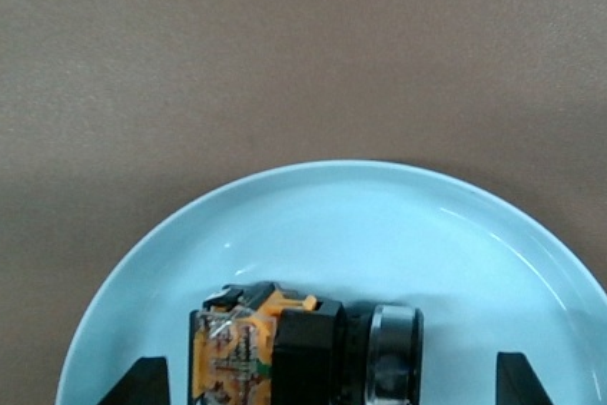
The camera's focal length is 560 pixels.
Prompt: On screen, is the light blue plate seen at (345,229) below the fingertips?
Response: No.

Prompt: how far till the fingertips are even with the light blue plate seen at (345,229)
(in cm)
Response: 2.1 cm in the pointing direction.

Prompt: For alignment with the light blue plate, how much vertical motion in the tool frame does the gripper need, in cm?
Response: Target offset 3.7 cm up.

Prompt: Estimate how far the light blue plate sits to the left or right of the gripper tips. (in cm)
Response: My estimate is 0.2 cm right.

